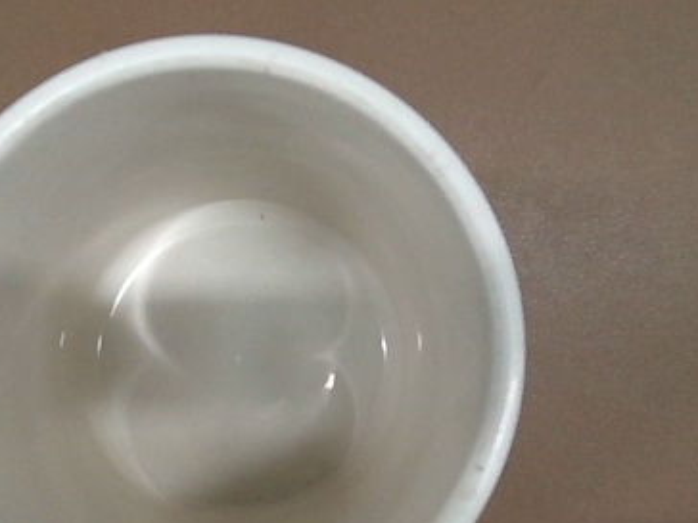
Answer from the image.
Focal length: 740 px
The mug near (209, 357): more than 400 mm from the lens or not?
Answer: No
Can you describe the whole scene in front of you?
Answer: A white, round cup or mug sits on a plain brown surface, viewed from above and cut off at the left and bottom of the picture. Its smooth inside has curved bands of light and a few bright glints near the bottom. Nothing else is clearly visible around it.
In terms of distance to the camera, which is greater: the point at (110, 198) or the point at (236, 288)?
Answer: The point at (236, 288)
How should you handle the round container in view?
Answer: Grip the rim gently and keep it upright.
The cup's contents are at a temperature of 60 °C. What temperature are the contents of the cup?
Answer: The contents of the cup are at 60 °C.
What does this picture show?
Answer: It shows the inside of a white, round cup or mug on a brown surface, seen from above.
